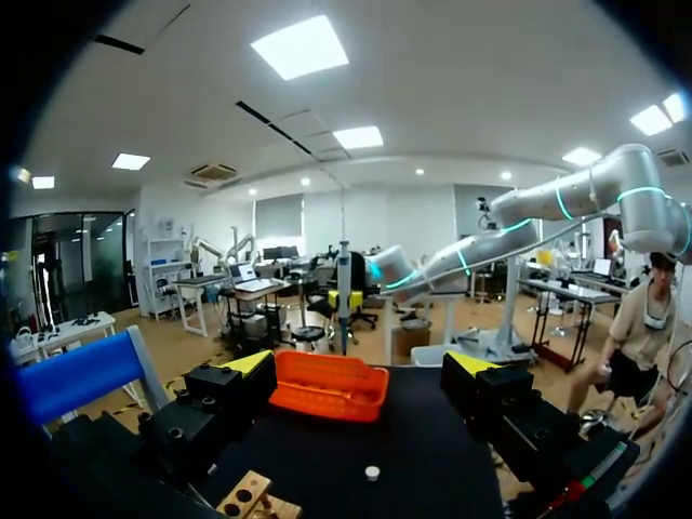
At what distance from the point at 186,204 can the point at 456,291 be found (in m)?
5.346

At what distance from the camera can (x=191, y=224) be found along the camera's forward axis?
401.9 cm

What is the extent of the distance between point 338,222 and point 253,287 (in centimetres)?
365.9

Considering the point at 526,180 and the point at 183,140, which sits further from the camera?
the point at 526,180

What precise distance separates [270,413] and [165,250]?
4.849 meters

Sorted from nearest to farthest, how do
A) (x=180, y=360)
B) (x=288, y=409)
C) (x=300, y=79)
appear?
(x=288, y=409)
(x=300, y=79)
(x=180, y=360)

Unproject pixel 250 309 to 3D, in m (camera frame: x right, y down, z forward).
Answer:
(-1.453, 0.536, 2.852)

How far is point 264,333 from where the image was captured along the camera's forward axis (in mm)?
2529

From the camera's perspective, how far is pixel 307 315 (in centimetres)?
352.1

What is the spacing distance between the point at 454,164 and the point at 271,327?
3896mm

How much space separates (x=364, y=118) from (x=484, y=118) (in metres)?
1.457

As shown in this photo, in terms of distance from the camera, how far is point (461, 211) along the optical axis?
16.011 feet

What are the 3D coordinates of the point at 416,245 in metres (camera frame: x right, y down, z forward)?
(1.364, -0.558, 5.131)

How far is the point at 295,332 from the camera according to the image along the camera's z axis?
6.579 ft

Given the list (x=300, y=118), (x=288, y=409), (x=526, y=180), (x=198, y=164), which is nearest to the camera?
(x=288, y=409)

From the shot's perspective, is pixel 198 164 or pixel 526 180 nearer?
pixel 198 164

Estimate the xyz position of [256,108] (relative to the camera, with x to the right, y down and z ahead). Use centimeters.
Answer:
(-104.9, -168.9, 178.6)

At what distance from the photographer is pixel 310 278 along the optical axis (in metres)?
2.649

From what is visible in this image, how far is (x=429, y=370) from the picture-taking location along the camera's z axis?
61.8 centimetres

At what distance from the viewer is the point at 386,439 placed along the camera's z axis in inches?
14.12

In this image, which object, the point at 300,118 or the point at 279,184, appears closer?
the point at 300,118

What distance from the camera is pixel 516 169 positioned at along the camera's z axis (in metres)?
3.187

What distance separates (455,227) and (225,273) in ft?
15.767
